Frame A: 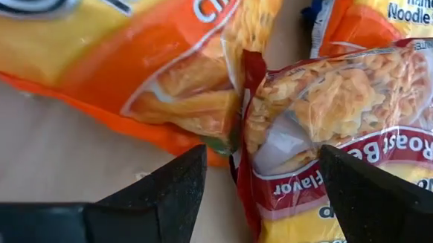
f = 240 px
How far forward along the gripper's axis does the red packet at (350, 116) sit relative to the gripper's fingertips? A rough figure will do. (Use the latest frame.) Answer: 1 cm.
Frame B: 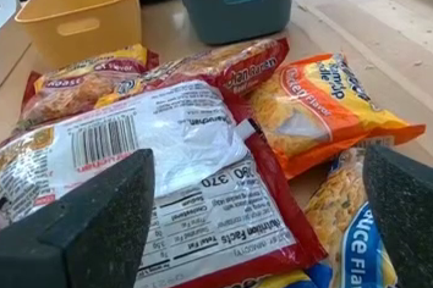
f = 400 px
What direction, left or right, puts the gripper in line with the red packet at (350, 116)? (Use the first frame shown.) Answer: That's right.
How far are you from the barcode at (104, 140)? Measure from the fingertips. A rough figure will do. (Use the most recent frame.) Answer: Around 9 cm, I'd say.
